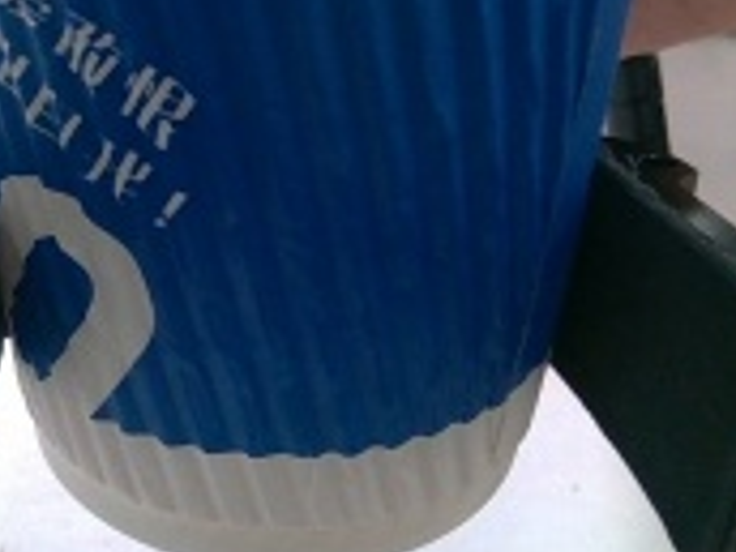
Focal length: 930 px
pixel of the cup: column 280, row 104
the spot at pixel column 665, row 477 depth: 9.2 cm
